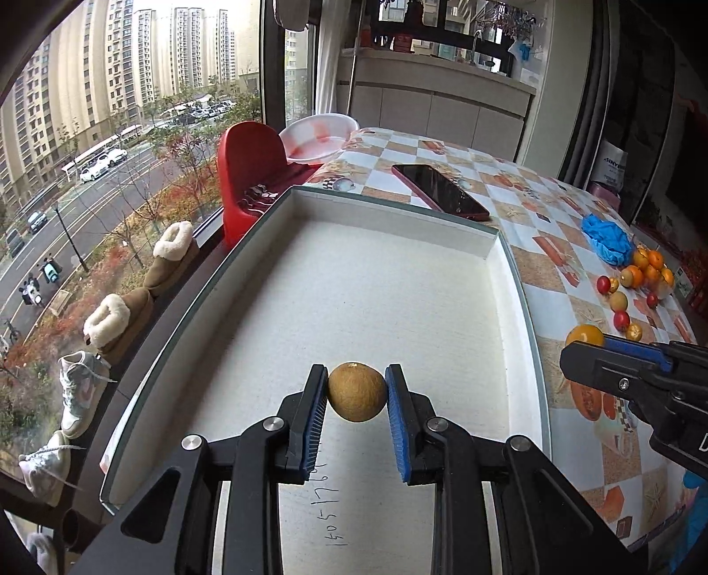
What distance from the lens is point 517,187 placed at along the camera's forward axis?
0.43 metres

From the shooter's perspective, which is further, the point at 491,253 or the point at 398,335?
the point at 491,253

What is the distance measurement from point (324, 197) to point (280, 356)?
0.16 meters

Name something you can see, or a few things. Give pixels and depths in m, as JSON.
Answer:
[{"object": "brown fruit", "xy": [356, 391], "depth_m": 0.102}, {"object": "empty tray", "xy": [495, 247], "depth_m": 0.236}]

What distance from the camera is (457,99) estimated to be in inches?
45.75

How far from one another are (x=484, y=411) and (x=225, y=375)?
0.527 feet

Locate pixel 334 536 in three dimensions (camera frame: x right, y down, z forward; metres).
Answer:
(-0.011, 0.112, 0.095)

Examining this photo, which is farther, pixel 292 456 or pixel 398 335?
pixel 398 335

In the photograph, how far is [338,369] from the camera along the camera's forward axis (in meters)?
0.11

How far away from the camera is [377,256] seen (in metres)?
0.24

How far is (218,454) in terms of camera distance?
2.60 inches

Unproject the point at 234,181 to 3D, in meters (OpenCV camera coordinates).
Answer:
(-0.383, -0.379, 0.729)

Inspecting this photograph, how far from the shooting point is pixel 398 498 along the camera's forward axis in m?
0.11

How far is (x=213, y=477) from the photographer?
61 millimetres

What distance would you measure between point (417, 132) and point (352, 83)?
0.49 metres

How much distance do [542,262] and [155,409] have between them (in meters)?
0.38

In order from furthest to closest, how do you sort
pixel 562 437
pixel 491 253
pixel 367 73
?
pixel 367 73
pixel 491 253
pixel 562 437

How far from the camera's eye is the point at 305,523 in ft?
0.32
